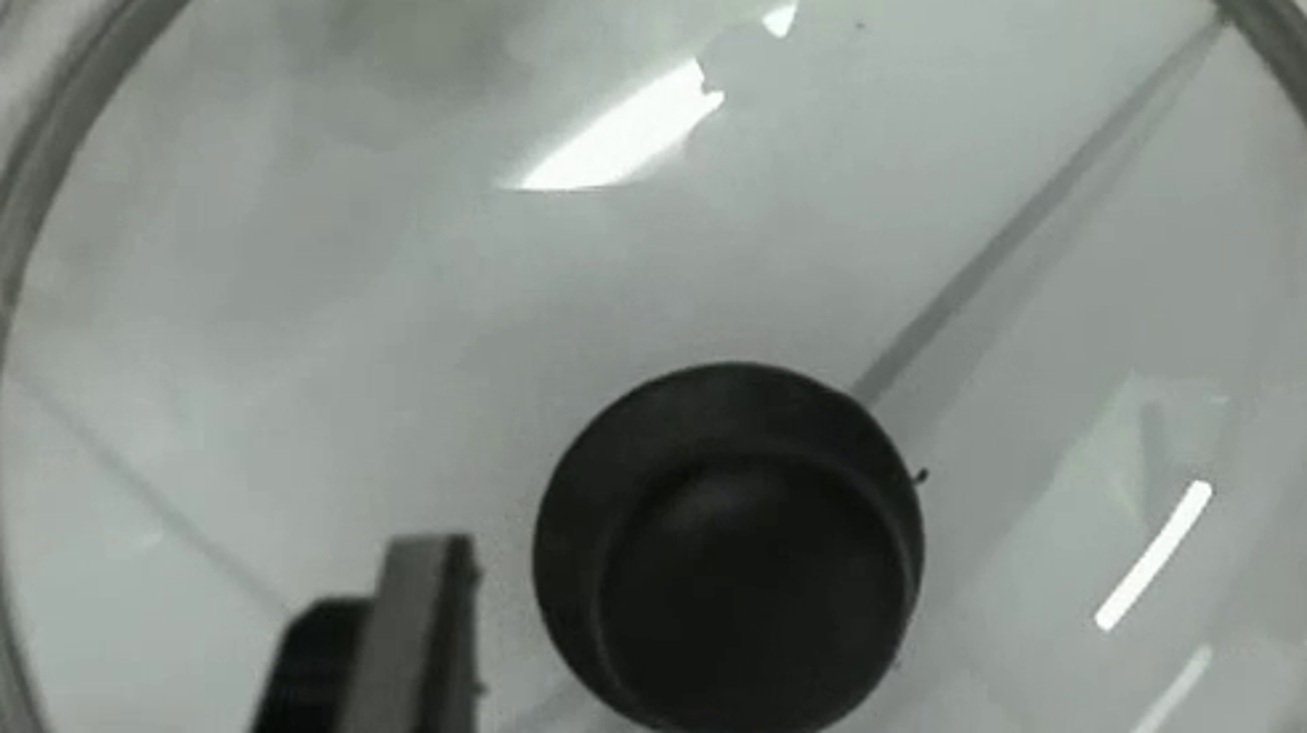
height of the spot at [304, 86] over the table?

0 mm.

